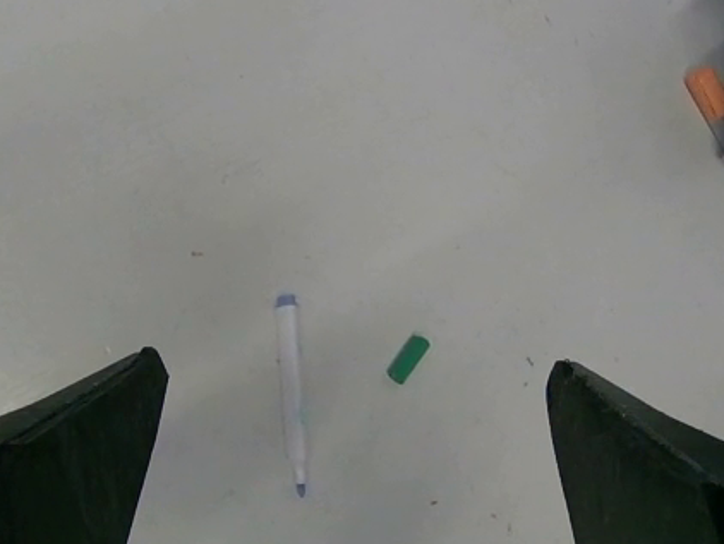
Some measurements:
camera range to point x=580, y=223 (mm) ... 490
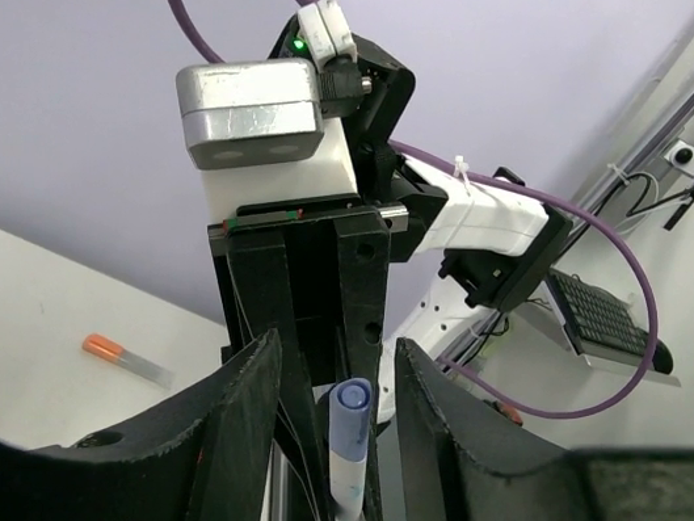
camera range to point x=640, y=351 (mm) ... 882
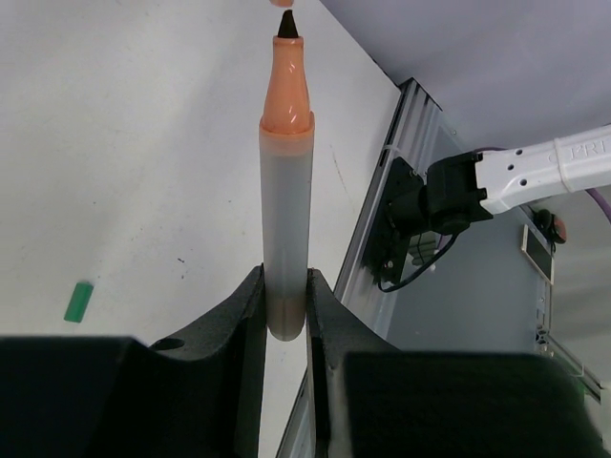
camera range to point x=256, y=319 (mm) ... 98
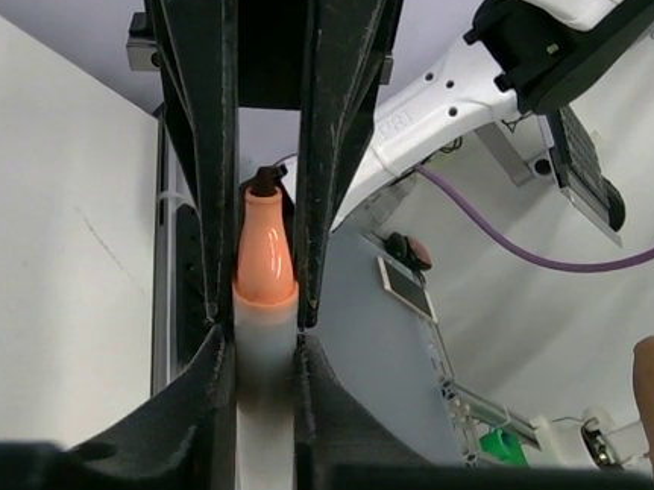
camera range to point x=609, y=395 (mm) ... 1875
